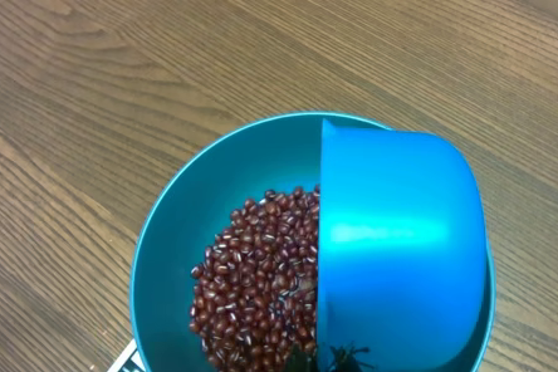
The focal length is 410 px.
length (the small blue scoop at <401, 218>) (cm):
7.3
estimated depth of the bowl at <262, 157> (cm):
22.9
the small blue scoop at <401, 218> depth value (cm):
10.7
